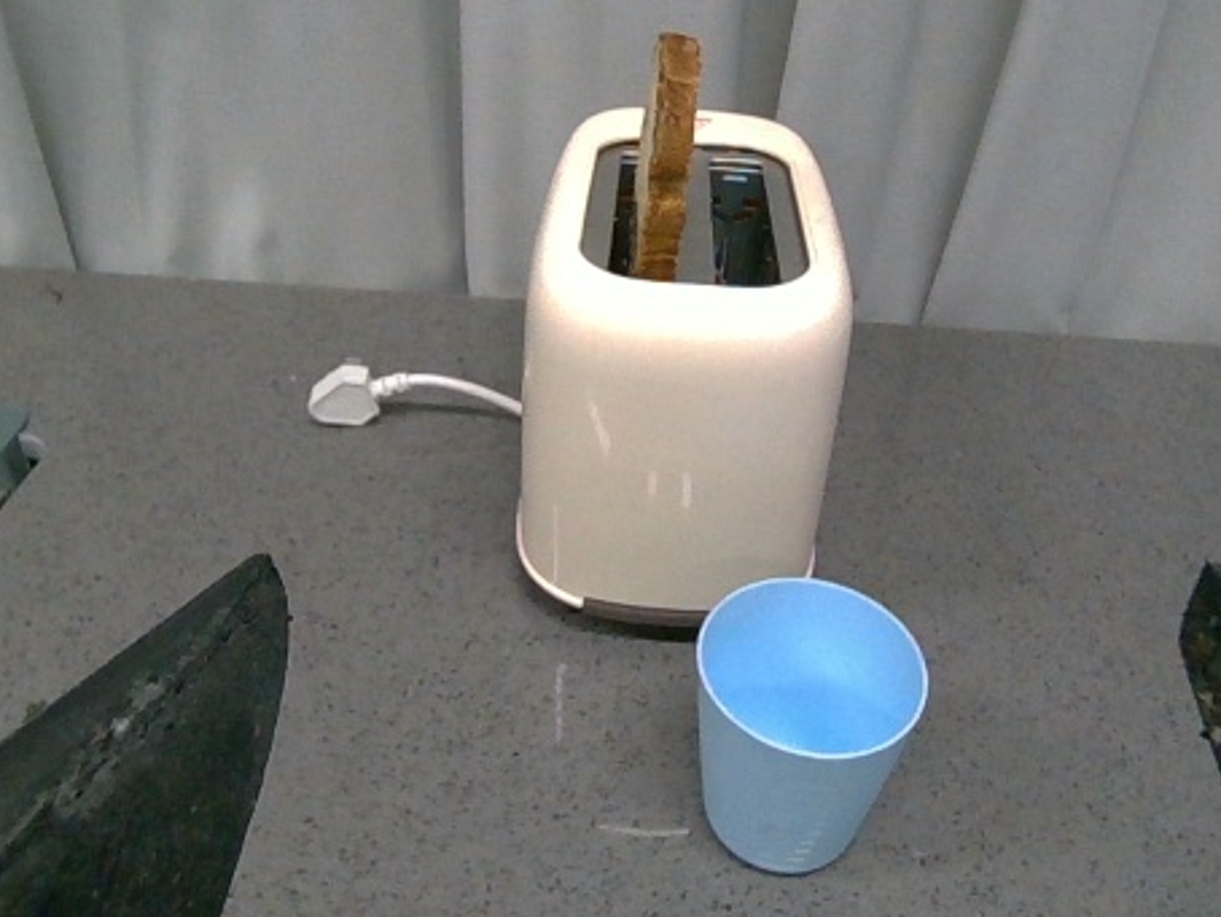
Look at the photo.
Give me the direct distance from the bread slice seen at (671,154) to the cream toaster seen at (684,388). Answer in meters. My estimate is 0.086 m.
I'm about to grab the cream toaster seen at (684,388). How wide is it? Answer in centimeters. My estimate is 12.4 cm.
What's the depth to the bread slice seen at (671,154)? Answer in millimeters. The camera is 388 mm from the bread slice seen at (671,154).
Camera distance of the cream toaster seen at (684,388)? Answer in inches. Depth: 15.8 in.
